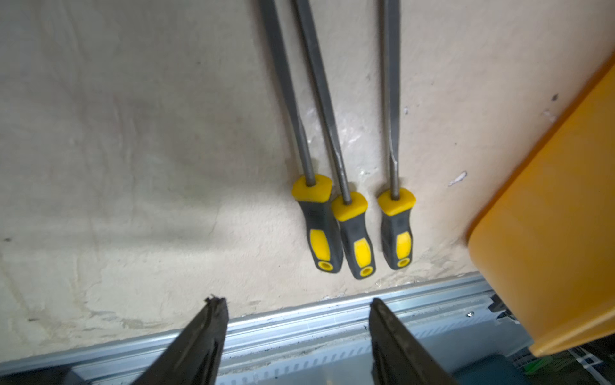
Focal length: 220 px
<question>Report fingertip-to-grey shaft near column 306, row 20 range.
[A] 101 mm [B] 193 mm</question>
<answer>A</answer>
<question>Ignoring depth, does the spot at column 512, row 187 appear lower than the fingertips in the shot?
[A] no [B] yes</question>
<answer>A</answer>
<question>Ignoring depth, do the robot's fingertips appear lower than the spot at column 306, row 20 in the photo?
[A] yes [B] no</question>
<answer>A</answer>
